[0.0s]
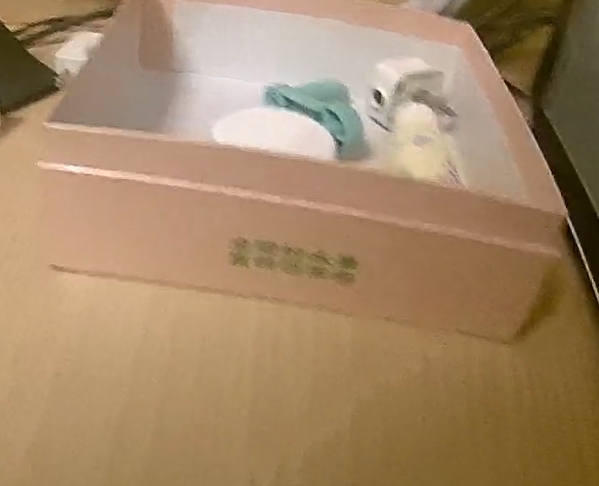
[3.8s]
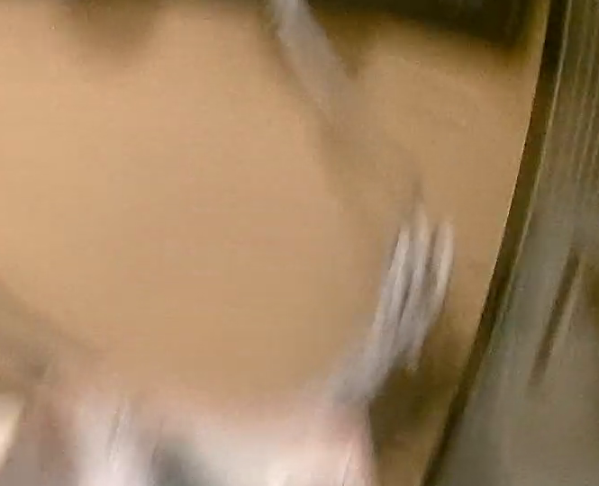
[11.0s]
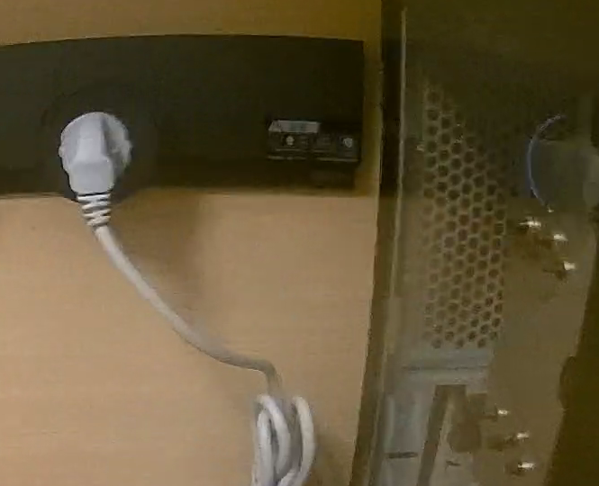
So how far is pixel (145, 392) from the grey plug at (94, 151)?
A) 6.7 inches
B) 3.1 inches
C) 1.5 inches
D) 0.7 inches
A)
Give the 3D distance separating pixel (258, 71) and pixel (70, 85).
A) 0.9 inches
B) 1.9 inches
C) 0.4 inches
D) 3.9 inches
D)
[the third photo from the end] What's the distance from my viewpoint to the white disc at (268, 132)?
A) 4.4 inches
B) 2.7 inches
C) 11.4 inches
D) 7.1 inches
C)
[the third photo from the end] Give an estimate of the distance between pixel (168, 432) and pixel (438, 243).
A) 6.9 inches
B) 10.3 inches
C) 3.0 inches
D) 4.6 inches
D)
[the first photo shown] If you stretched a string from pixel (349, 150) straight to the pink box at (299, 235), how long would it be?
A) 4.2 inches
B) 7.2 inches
A)
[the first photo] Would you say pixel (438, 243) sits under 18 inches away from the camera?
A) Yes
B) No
A)
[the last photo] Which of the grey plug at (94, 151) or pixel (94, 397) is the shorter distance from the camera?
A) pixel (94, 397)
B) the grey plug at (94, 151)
B)
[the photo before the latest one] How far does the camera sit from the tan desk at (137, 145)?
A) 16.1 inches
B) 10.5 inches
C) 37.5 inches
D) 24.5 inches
A)
